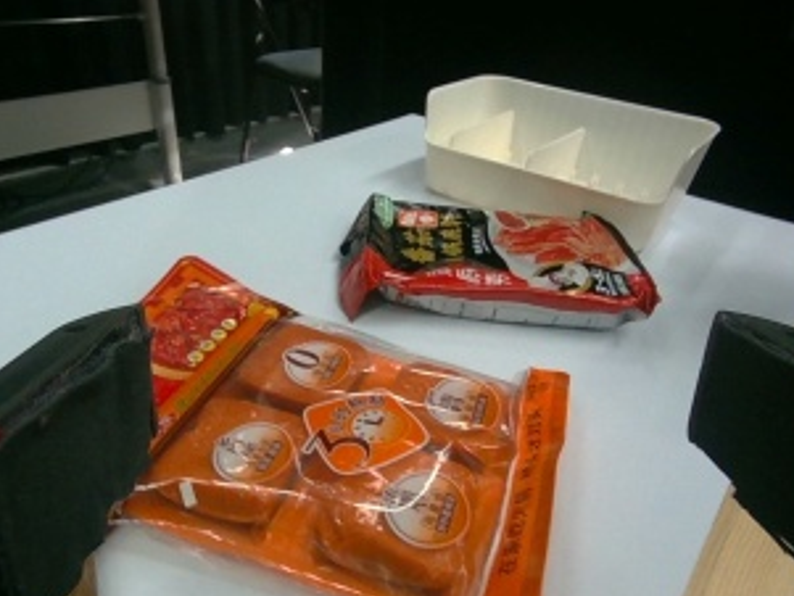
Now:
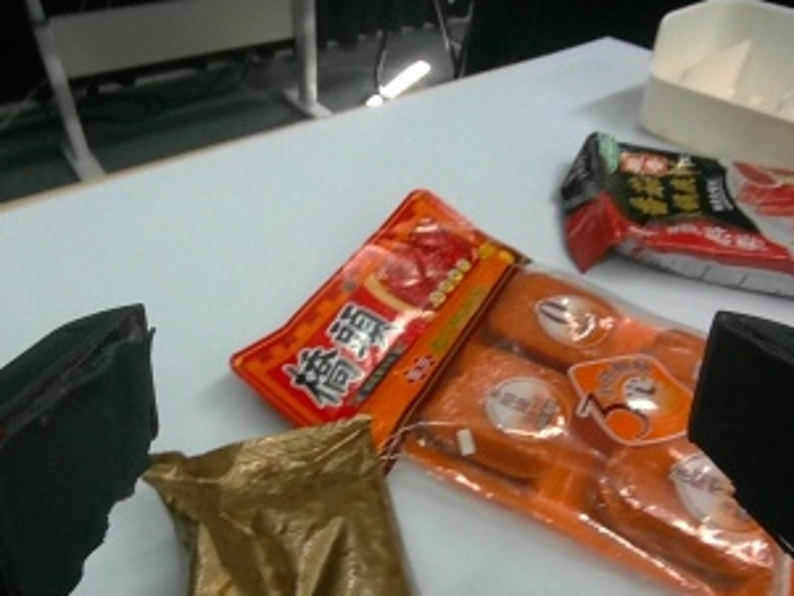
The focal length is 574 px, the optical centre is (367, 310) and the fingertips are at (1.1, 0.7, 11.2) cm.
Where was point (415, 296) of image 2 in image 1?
[173, 358]
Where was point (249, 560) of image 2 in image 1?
out of view
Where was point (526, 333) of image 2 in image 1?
[270, 381]
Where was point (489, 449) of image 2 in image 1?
[210, 498]
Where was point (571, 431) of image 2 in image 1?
[294, 469]
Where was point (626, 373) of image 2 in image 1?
[360, 408]
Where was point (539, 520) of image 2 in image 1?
[259, 564]
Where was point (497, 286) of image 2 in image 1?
[252, 340]
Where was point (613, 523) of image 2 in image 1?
[328, 554]
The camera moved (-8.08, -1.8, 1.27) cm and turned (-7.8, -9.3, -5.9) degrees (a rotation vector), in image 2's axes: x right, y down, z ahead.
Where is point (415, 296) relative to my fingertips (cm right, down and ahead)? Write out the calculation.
Match in image 1: (173, 358)
Lens distortion: small
Corrected for the turn = (173, 358) rotated by (7.8, 9.3, 5.9) degrees = (272, 265)
Parallax in x = 272 − 415 = -143 px
Pixels from centre = 272 − 367 = -95 px
Depth = (focal length × move right − pixels from centre × move ahead) / parallax = (574 × (-8.08) − (-95) × 1.27) / (-143) = (-4637.92 − (-120.65)) / (-143) = -4517.27 / (-143) = 31.6 cm
Right of the camera = (x − centre x) × depth / focal length = (415 − 367) × 31.6 / 574 = 2.6 cm
Down from the camera = (y − centre y) × depth / focal length = (296 − 310) × 31.6 / 574 = -0.8 cm
From the fingertips = (right, down, depth) − fingertips = (2.6, -0.8, 31.6) − (1.1, 0.7, 11.2) = (1.5, -1.5, 20.4) cm
Between the fingers? no
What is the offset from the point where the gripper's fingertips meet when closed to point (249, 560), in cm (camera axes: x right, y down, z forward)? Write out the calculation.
Match in image 1: out of view, so can't triangulate
Depth ≈ 18.5 cm
Right of the camera = (x − centre x) × depth / focal length = (249 − 367) × 18.5 / 574 = -3.8 cm
Down from the camera = (y − centre y) × depth / focal length = (560 − 310) × 18.5 / 574 = 8.1 cm
From the fingertips = (right, down, depth) − fingertips = (-3.8, 8.1, 18.5) − (1.1, 0.7, 11.2) = (-4.9, 7.4, 7.3) cm
Between the fingers? no
